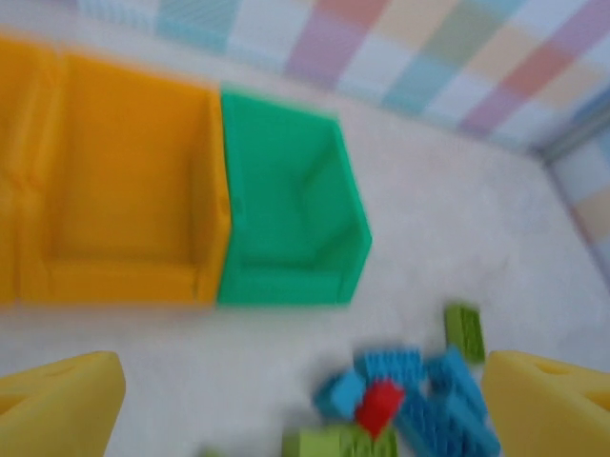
If a robot sorting these two by position mixed up its rule and ordered them right-to-left instead of left-to-right, which comes first, the blue brick at [337, 399] or the small green brick at [462, 321]?
the small green brick
Which way does the small green brick at [462, 321] travel if it's shoved inward, toward the photo's middle, left or right?
left
